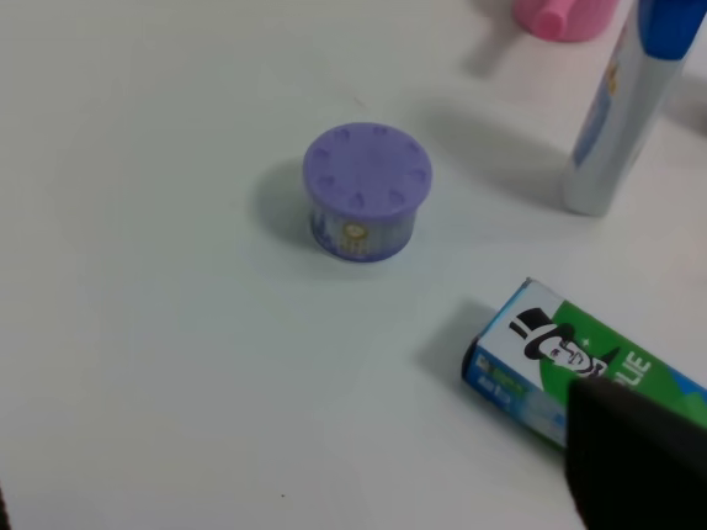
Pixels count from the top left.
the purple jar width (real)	7 cm.
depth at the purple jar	45 cm.
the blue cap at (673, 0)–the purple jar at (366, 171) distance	18 cm.
